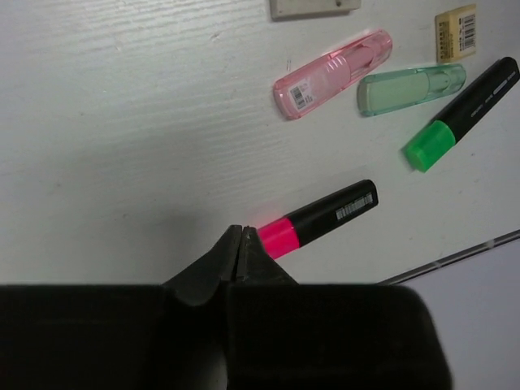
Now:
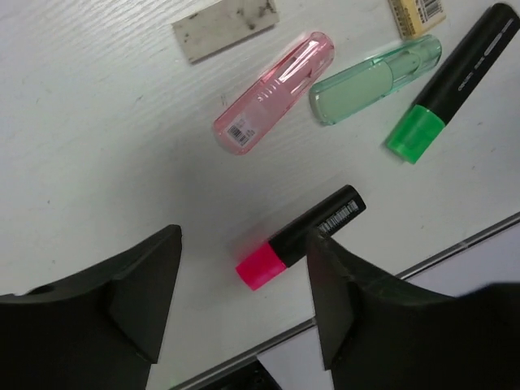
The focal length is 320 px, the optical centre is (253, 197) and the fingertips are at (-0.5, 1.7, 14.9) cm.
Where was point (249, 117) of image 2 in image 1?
[313, 84]
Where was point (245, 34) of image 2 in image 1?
[331, 8]
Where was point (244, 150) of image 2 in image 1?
[296, 116]
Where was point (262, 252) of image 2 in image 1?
[281, 225]
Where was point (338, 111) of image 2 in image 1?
[381, 104]
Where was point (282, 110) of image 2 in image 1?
[338, 88]
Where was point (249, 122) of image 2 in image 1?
[311, 88]
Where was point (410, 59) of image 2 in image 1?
[444, 78]
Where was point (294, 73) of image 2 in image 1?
[358, 57]
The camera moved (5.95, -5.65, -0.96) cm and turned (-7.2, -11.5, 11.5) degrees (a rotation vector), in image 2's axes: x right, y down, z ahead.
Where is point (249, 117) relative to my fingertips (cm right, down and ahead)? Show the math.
Match in image 1: (313, 84)
Lens distortion: small
Without the rotation = (313, 84) rotated by (7.2, 11.5, -11.5) degrees = (357, 11)
Shift in x = 357 - 249 = 108 px
Pixels from centre = 357 - 253 = 104 px
Depth = (focal length · move right - pixels from centre · move ahead) / shift = (320 · 5.95 - 104 · (-0.96)) / 108 = (1904 - (-99.84)) / 108 = 2003.84 / 108 = 18.6 cm
Right of the camera = (x - centre x) · depth / focal length = (249 - 253) · 18.6 / 320 = -0.2 cm
Down from the camera = (y - centre y) · depth / focal length = (117 - 197) · 18.6 / 320 = -4.7 cm
Offset = (right, down, depth) - fingertips = (-0.2, -4.7, 18.6) - (-0.5, 1.7, 14.9) = (0.3, -6.4, 3.7) cm
Between the fingers? no
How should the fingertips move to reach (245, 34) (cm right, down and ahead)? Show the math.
Match in image 1: (331, 8)
Lens distortion: small
Without the rotation = (331, 8) rotated by (7.2, 11.5, -11.5) degrees = (363, -87)
Shift in y = -87 - 34 = -121 px
Pixels from centre = -87 - 197 = -284 px
Depth = (focal length · move down - pixels from centre · move ahead) / shift = (320 · (-5.65) - (-284) · (-0.96)) / (-121) = (-1808 - 272.64) / (-121) = -2080.64 / (-121) = 17.2 cm
Right of the camera = (x - centre x) · depth / focal length = (245 - 253) · 17.2 / 320 = -0.4 cm
Down from the camera = (y - centre y) · depth / focal length = (34 - 197) · 17.2 / 320 = -8.8 cm
Offset = (right, down, depth) - fingertips = (-0.4, -8.8, 17.2) - (-0.5, 1.7, 14.9) = (0.1, -10.5, 2.3) cm
Between the fingers? no
